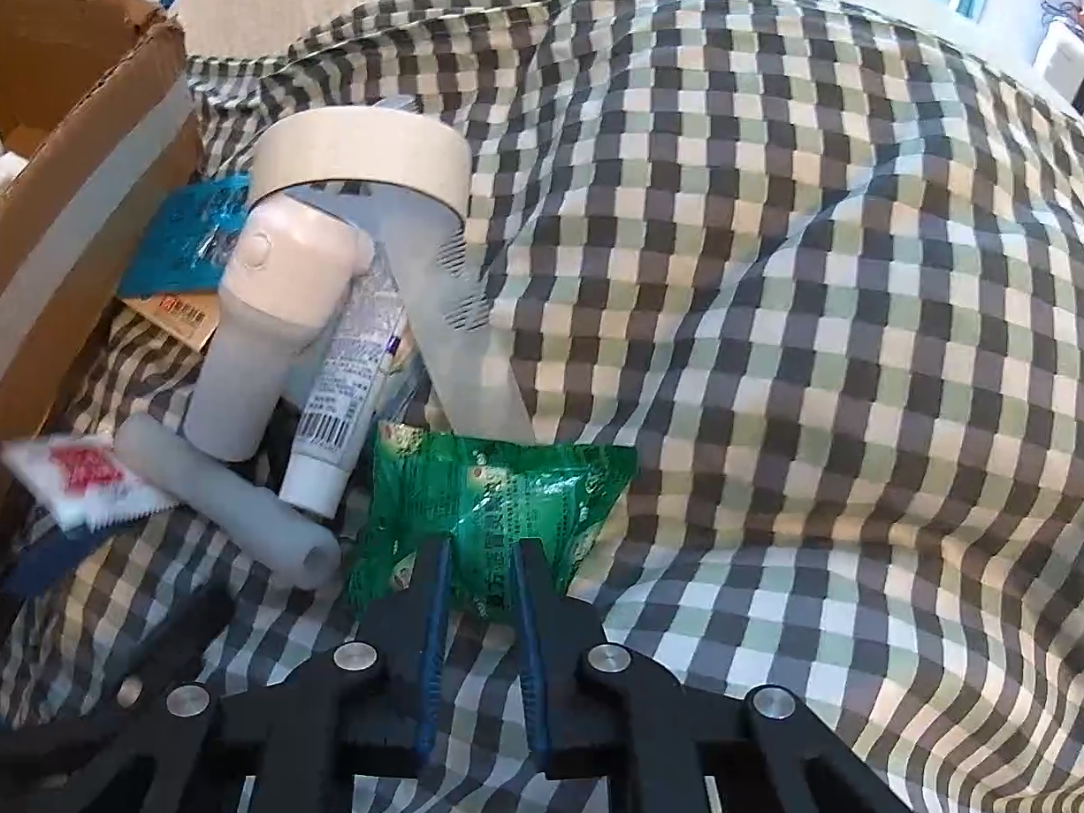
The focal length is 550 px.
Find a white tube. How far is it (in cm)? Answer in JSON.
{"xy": [342, 394], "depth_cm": 16.7}
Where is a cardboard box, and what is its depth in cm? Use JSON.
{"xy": [28, 279], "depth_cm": 16.1}
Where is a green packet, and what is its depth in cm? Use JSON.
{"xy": [488, 500], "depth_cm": 13.0}
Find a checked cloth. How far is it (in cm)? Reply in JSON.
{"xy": [833, 349], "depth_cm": 12.0}
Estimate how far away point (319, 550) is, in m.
0.156
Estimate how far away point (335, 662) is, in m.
0.074
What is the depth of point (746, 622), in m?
0.108
